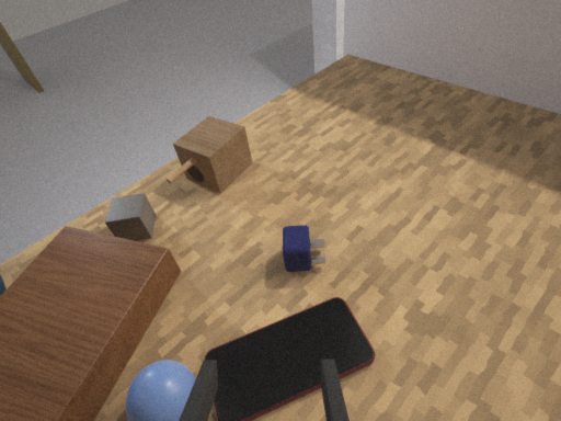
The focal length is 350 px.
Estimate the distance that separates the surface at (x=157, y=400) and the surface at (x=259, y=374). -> ~8.9 centimeters
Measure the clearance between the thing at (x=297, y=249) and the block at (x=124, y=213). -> ~17.4 centimeters
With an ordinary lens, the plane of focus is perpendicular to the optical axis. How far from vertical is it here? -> ~46°
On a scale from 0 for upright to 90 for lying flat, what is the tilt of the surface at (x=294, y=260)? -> ~2°
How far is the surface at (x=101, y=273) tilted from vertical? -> ~90°
